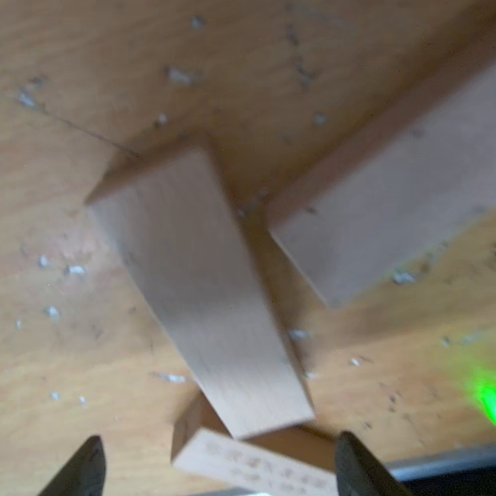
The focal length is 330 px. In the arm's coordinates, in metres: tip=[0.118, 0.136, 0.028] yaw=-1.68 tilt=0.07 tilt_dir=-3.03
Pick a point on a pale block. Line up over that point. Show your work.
Pale block: pixel (200, 286)
Spot straight below the gripper: (211, 409)
Gap right in the image ≈ -0.003 m
Gap up in the image ≈ 0.045 m
Image right, in the arm's axes = (cos(yaw), sin(yaw)) = (cos(-1.68), sin(-1.68)) = (-0.109, -0.994)
Image up, in the arm's axes = (-sin(yaw), cos(yaw)) = (0.994, -0.109)
Move = gap right × image right + gap up × image up = -0.003 × (-0.109, -0.994) + 0.045 × (0.994, -0.109) = (0.045, -0.002) m
New position = tip + move = (0.118, 0.136) + (0.045, -0.002) = (0.163, 0.134) m
Length of the move = √(0.045² + (-0.002)²) = 0.045 m
Lined up already (within 0.02 m)? 0.045 ≥ 0.02, so no
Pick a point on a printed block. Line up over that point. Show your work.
Printed block: pixel (250, 470)
Spot straight below the gripper: (211, 409)
Gap right in the image ≈ 0.015 m
Gap up in the image ≈ -0.037 m
Image right, in the arm's axes = (cos(yaw), sin(yaw)) = (cos(-1.68), sin(-1.68)) = (-0.109, -0.994)
Image up, in the arm's axes = (-sin(yaw), cos(yaw)) = (0.994, -0.109)
Move = gap right × image right + gap up × image up = 0.015 × (-0.109, -0.994) + (-0.037) × (0.994, -0.109) = (-0.038, -0.011) m
New position = tip + move = (0.118, 0.136) + (-0.038, -0.011) = (0.080, 0.125) m
Length of the move = √((-0.038)² + (-0.011)²) = 0.040 m
Lined up already (within 0.02 m)? 0.040 ≥ 0.02, so no
